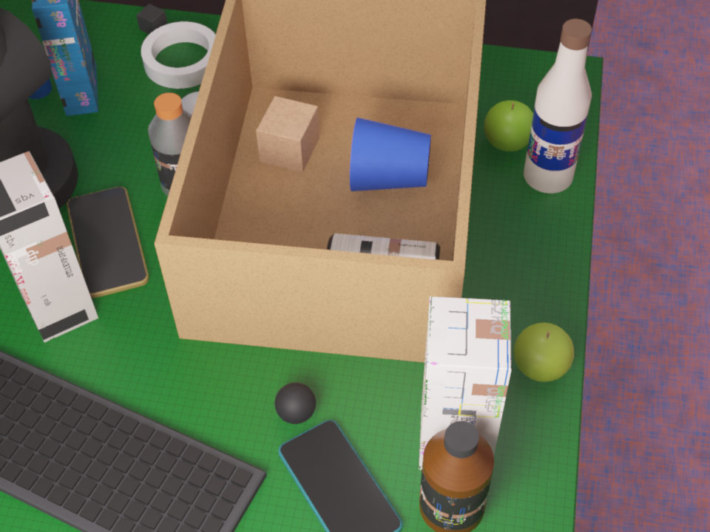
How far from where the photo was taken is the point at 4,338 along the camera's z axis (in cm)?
119.1

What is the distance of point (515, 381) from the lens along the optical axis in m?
1.151

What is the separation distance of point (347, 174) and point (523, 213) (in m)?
0.217

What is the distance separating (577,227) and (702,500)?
692 mm

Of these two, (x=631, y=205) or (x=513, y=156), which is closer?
(x=513, y=156)

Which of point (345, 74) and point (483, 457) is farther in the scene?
point (345, 74)

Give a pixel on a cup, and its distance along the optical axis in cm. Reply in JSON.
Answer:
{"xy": [387, 157], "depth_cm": 124.3}

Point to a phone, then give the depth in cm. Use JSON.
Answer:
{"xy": [337, 482], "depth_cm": 107.6}

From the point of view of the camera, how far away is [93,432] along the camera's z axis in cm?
110.2

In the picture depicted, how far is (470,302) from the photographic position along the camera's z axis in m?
0.966

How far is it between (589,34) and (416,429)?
1.474 ft

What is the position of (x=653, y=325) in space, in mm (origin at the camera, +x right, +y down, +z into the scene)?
(532, 106, 1937)

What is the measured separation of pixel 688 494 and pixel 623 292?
15.70 inches

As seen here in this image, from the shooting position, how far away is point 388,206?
1.292 metres

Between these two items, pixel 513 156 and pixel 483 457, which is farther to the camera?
pixel 513 156

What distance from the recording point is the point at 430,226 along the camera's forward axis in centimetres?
127.3

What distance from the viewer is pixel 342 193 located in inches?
51.37

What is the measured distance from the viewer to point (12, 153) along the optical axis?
1229 mm

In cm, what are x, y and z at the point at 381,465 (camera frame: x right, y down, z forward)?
(2.6, 20.1, 109.5)
